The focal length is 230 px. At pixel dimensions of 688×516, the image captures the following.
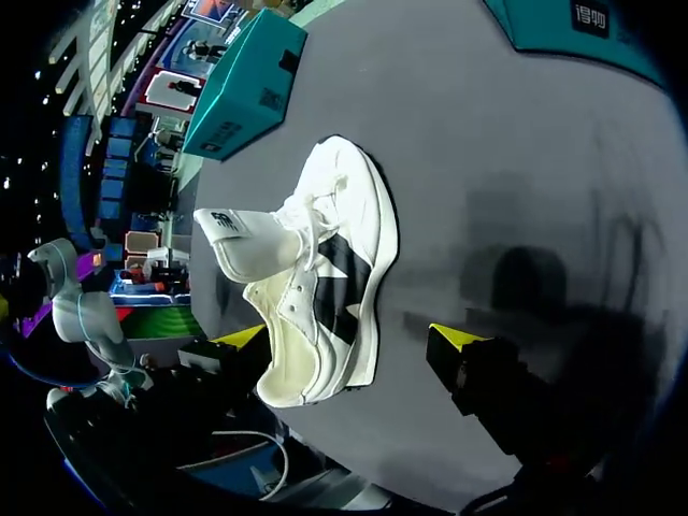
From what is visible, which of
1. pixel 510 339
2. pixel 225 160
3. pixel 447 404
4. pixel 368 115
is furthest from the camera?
pixel 225 160

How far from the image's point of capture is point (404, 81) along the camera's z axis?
0.224 m

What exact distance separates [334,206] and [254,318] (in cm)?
32.8

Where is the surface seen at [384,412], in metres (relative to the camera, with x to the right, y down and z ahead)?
(0.043, 0.199, 0.221)

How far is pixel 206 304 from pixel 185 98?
298.79 inches

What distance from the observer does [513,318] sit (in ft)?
0.493

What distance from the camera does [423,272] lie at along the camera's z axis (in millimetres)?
209

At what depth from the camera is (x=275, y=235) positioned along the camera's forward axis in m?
0.165

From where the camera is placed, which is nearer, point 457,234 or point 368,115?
point 457,234

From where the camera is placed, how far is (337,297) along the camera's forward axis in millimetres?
191

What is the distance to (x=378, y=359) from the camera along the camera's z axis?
233 mm

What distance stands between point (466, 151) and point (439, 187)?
0.153 feet

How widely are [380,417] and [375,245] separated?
8.42 inches

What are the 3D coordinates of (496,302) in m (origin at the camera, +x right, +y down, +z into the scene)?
(0.126, 0.047, 0.162)

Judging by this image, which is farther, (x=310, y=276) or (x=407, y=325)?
(x=407, y=325)

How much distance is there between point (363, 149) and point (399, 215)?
9.8 centimetres

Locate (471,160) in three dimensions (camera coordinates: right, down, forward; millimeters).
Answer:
(114, -81, 181)

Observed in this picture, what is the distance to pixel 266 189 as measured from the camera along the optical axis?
0.401 meters

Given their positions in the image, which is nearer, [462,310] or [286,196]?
[462,310]

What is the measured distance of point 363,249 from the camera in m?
0.206

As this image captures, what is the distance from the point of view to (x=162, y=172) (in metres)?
4.813

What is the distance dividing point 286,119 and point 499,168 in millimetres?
376

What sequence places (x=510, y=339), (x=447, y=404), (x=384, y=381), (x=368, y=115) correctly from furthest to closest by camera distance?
(x=368, y=115) → (x=384, y=381) → (x=447, y=404) → (x=510, y=339)
